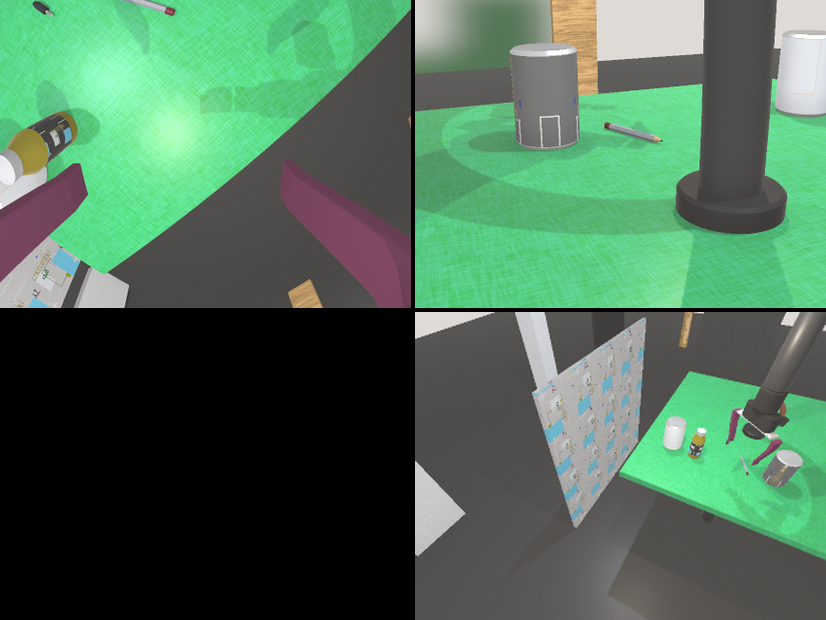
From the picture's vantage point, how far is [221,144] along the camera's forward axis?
0.270 meters

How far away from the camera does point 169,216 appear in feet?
1.017

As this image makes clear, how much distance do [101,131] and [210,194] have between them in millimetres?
162

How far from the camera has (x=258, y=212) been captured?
1.178 metres

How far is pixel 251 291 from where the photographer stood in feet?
4.968

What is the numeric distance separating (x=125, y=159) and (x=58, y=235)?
0.220 m

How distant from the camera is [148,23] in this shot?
0.685ft

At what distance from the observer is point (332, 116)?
97.8cm

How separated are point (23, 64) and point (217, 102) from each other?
25.9cm

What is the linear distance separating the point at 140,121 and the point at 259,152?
0.488 feet

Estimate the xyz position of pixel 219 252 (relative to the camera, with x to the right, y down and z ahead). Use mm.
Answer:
(83, 596, 1289)

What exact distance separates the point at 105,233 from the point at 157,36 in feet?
0.967

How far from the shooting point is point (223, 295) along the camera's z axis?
1510 mm

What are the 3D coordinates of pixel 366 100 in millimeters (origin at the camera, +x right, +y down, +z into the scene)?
(836, -277, 949)

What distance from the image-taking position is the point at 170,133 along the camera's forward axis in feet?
0.858

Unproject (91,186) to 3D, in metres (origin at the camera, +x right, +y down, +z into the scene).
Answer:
(-0.158, 0.045, 0.285)

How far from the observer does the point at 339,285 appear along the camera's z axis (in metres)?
1.663
